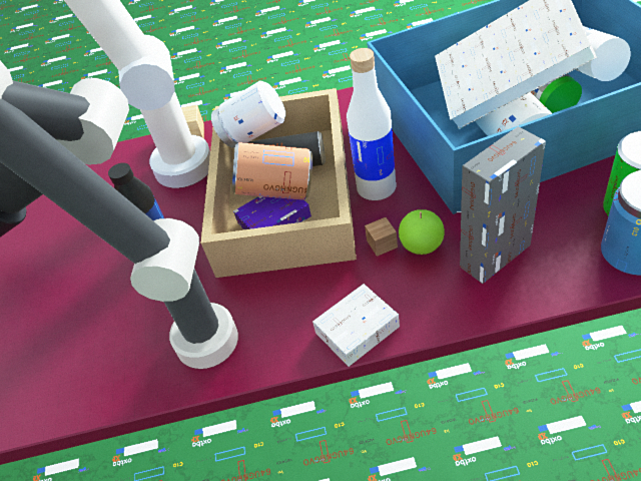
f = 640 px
Query: Give me the direct distance from the block @ (381, 236) to the jar @ (248, 114). Answer in m. Just the number.
Result: 0.272
Query: In this image, is the jar @ (248, 114) over 2 m away from the camera?
Result: Nope
Query: The bottle @ (370, 130) is less than 0.7 m from camera, true?
Result: Nope
Query: Looking at this photo, what's the depth of the box @ (356, 324) (m)? Just the number.
Result: 0.789
Query: Depth to the surface at (251, 168), please. Answer in m. Just the number.
Result: 0.893
Query: If you measured from the camera, would the block @ (381, 236) or the surface at (592, 22) be closer?
Result: block @ (381, 236)
Query: Depth order question: does the surface at (465, 478) come after the surface at (444, 25) going away from the camera?
Result: Yep
Query: Depth of the surface at (403, 169) from the viewer (m)? Just the number.
Result: 0.999
